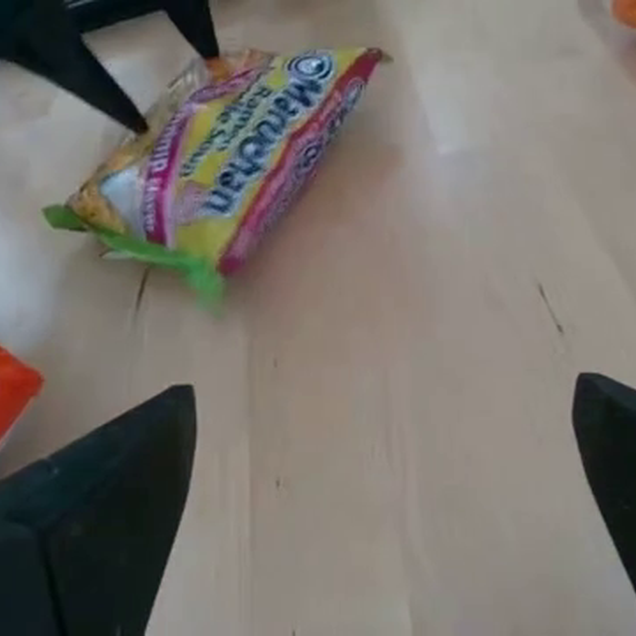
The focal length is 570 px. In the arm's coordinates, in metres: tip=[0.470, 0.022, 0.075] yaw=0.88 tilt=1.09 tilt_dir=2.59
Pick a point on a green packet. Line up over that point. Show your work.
Green packet: pixel (219, 158)
Spot straight below the gripper: (423, 541)
Error right in the image ≈ -0.061 m
Error up in the image ≈ 0.146 m
Image right, in the arm's axes = (cos(yaw), sin(yaw)) = (cos(0.88), sin(0.88)) = (0.637, 0.771)
Image up, in the arm's axes = (-sin(yaw), cos(yaw)) = (-0.771, 0.637)
Move = error right · image right + error up · image up = -0.061 · (0.637, 0.771) + 0.146 · (-0.771, 0.637) = (-0.151, 0.046) m
New position = tip + move = (0.470, 0.022) + (-0.151, 0.046) = (0.319, 0.068) m
Length of the move = √((-0.151)² + 0.046²) = 0.158 m
Lined up before moving (within 0.02 m)? 0.158 ≥ 0.02, so no
